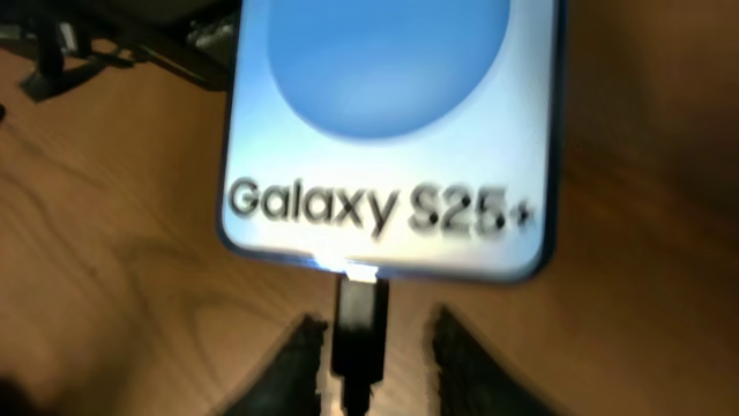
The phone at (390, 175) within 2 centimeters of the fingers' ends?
no
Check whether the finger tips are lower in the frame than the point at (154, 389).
no
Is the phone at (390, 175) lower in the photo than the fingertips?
no
